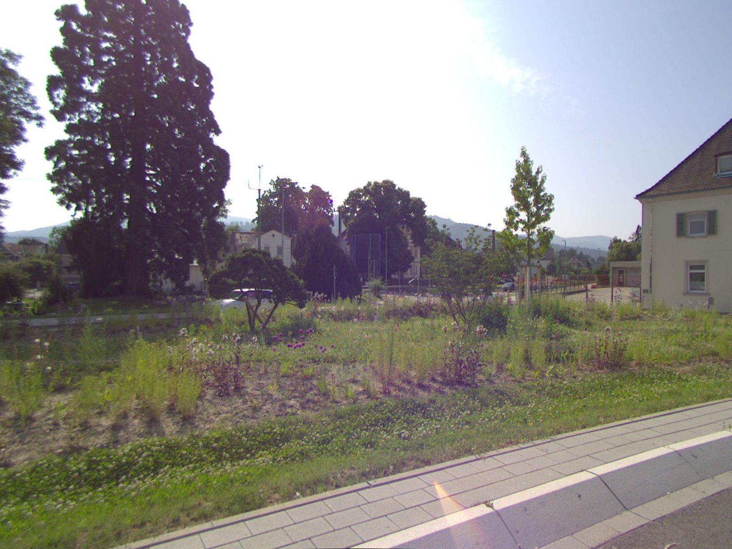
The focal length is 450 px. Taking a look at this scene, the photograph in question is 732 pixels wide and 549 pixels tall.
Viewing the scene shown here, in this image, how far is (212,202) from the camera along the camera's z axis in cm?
4004

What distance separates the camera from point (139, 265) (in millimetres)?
34057

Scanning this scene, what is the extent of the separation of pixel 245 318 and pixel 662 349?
34.6ft

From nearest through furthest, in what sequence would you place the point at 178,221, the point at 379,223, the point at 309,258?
the point at 178,221
the point at 309,258
the point at 379,223

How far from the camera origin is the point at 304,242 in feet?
145

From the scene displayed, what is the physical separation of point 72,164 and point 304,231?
20.4 metres

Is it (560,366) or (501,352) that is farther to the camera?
(501,352)

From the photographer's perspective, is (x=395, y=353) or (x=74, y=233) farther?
(x=74, y=233)

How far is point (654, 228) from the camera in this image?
3520cm

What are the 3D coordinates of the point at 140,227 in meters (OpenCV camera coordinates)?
(-16.03, -3.18, 31.80)

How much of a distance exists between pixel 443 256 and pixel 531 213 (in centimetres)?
561

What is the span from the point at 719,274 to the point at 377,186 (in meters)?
52.5

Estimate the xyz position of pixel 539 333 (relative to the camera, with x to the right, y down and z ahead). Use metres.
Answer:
(3.53, 1.16, 9.21)

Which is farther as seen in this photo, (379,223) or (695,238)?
(379,223)

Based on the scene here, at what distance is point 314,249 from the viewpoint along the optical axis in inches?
1707

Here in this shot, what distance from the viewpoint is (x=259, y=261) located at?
470 inches

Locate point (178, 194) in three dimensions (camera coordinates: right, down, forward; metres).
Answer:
(-14.09, -5.74, 33.70)

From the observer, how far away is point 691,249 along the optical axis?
33450 mm

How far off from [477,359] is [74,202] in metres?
33.4

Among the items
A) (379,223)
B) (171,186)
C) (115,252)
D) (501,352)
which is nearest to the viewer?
(501,352)

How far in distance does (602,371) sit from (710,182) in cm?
3376

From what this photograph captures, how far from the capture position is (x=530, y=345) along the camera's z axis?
7.50 m

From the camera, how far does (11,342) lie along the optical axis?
9.59m
